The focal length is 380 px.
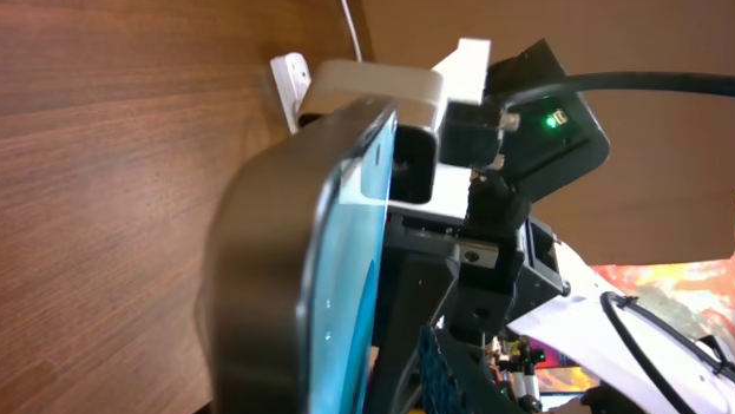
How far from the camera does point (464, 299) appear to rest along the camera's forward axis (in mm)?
167

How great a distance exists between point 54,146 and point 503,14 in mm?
765

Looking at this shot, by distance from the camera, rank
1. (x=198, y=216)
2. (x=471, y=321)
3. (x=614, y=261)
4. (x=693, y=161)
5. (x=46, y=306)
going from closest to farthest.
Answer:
(x=471, y=321) → (x=46, y=306) → (x=198, y=216) → (x=693, y=161) → (x=614, y=261)

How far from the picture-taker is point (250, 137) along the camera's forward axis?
0.433 metres

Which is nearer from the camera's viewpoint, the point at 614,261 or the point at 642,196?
the point at 642,196

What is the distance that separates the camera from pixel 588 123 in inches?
6.81

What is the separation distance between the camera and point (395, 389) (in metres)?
0.117

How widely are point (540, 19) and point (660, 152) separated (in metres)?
0.347

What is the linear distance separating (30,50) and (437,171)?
283 mm

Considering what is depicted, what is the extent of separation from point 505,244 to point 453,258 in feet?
0.082

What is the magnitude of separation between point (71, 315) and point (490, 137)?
0.283 metres

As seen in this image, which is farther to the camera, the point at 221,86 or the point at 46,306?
the point at 221,86

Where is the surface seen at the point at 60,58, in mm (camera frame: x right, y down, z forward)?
(-211, -102, 264)

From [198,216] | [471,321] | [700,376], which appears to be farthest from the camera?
[198,216]

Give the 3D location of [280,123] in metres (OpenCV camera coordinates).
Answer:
(-0.111, -0.106, 0.489)

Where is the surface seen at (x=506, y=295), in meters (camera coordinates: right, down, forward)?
(0.060, 0.038, 0.162)

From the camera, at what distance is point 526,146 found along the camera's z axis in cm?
18.5

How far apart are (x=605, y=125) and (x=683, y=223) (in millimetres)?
267

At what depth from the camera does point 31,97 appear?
245 mm

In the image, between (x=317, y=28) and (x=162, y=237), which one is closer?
(x=162, y=237)

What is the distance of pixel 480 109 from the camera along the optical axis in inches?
4.43

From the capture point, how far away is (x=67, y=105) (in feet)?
0.866

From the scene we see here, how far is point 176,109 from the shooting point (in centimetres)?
34.6
